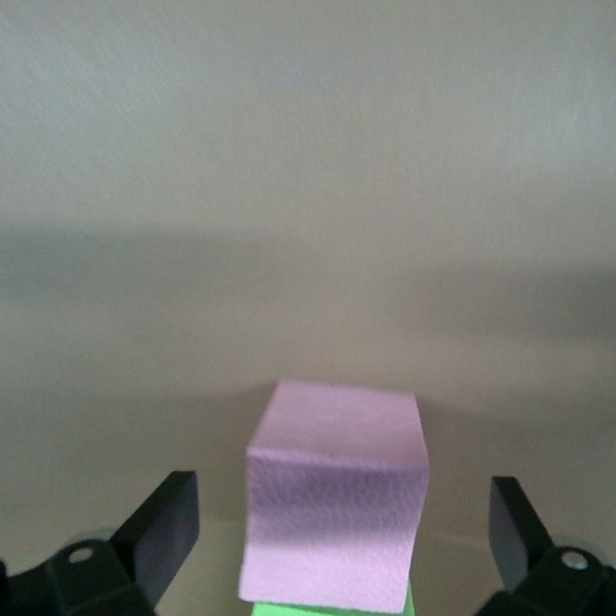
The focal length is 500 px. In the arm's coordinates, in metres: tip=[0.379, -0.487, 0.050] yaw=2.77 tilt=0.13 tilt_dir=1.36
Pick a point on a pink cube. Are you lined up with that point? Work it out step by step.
Pink cube: at (335, 493)
Where the gripper would land: (344, 501)
Gap right in the image ≈ -0.003 m
Gap up in the image ≈ 0.004 m
Image right, in the arm's axes = (cos(yaw), sin(yaw)) = (cos(2.77), sin(2.77)) = (-0.932, 0.363)
Image up, in the arm's axes = (-sin(yaw), cos(yaw)) = (-0.363, -0.932)
Move = gap right * image right + gap up * image up = -0.003 * (-0.932, 0.363) + 0.004 * (-0.363, -0.932) = (0.001, -0.005) m
New position = tip + move = (0.379, -0.487) + (0.001, -0.005) = (0.380, -0.492) m
Distance to move = sqrt(0.001^2 + (-0.005)^2) = 0.005 m
Lined up (within 0.02 m)? 0.005 < 0.02, so yes
